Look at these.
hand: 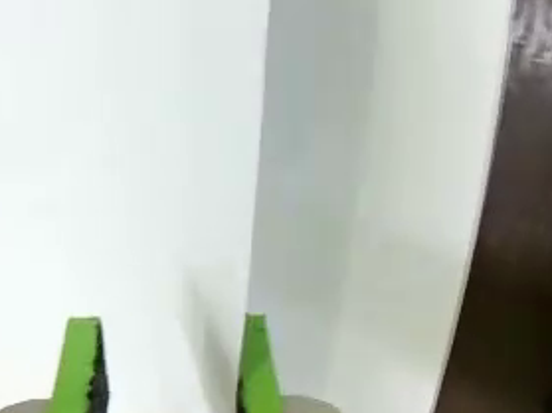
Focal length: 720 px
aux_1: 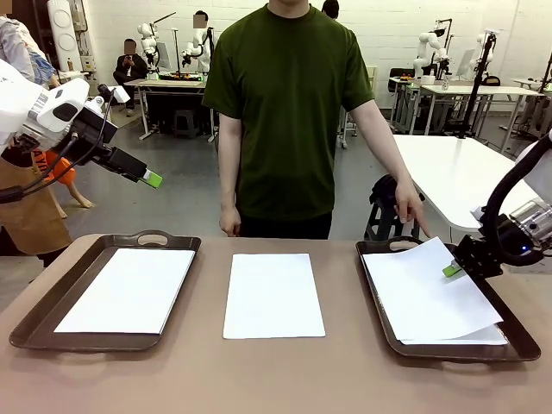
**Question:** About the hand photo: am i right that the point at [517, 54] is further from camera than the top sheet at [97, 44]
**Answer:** no

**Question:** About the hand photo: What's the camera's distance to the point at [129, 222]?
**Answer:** approximately 22.2 centimetres

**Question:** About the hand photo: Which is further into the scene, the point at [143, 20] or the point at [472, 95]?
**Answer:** the point at [143, 20]

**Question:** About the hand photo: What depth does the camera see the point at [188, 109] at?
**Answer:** approximately 18.9 centimetres

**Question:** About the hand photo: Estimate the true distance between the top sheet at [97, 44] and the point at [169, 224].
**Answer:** approximately 5.9 centimetres

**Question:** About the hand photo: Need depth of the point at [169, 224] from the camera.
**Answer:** approximately 20.8 centimetres

